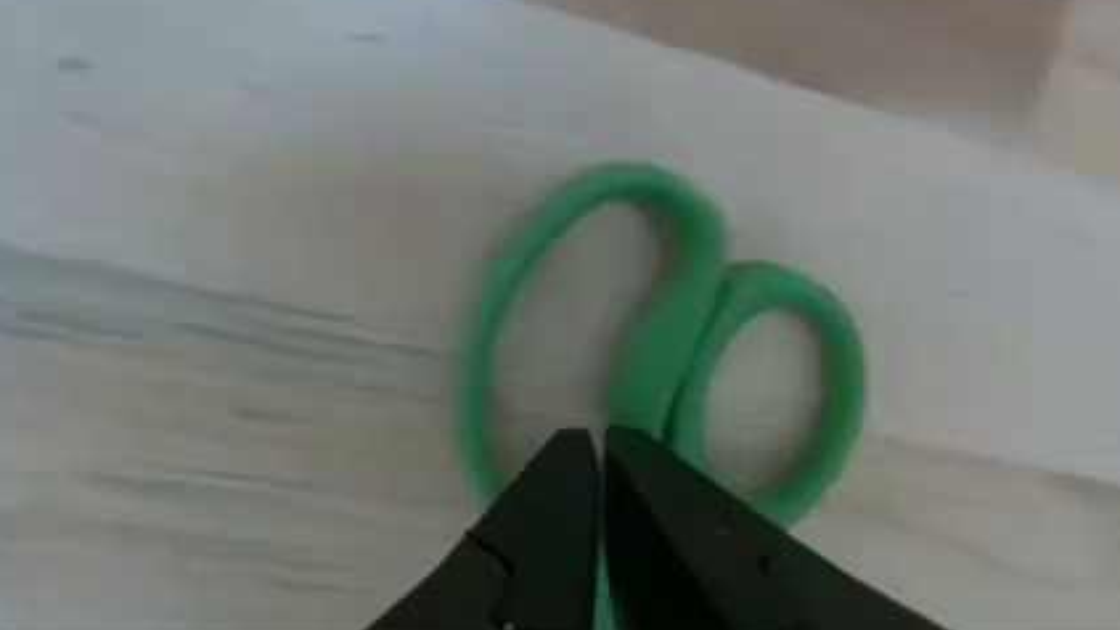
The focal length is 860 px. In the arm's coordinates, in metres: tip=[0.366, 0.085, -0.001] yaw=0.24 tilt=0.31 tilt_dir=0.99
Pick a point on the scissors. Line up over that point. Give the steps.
Scissors: at (716, 295)
Spot straight below the gripper: (591, 453)
Error right in the image: about 0.017 m
Error up in the image: about 0.022 m
Image right, in the arm's axes = (cos(yaw), sin(yaw)) = (cos(0.24), sin(0.24)) = (0.971, 0.238)
Image up, in the arm's axes = (-sin(yaw), cos(yaw)) = (-0.238, 0.971)
Move = error right * image right + error up * image up = 0.017 * (0.971, 0.238) + 0.022 * (-0.238, 0.971) = (0.011, 0.025) m
Target = tip + move = (0.366, 0.085) + (0.011, 0.025) = (0.377, 0.110) m
Length of the move = sqrt(0.011^2 + 0.025^2) = 0.027 m
Lined up before the move (within 0.02 m)? 0.027 >= 0.02, so no
